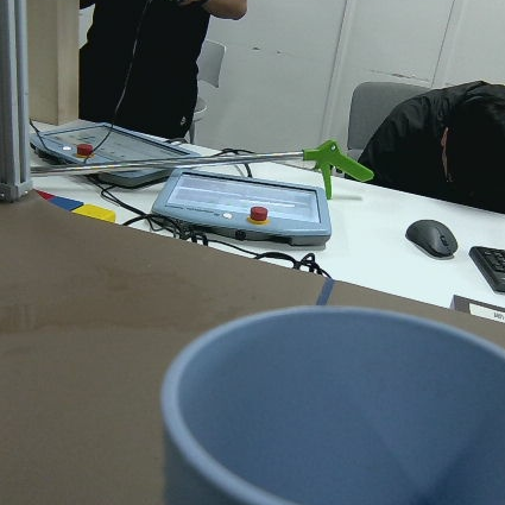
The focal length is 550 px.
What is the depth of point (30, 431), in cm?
36.2
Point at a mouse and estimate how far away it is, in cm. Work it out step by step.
Position in the image: (431, 235)
Opposite edges: (414, 223), (453, 252)
Apparent size = √((453 - 414)² + (252 - 223)²) = 49 px
Actual size ≈ 8.8 cm
Depth = focal length · actual size / apparent size = 550 · 8.8 / 49 = 98.8 cm
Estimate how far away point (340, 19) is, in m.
1.836
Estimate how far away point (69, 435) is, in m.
0.365
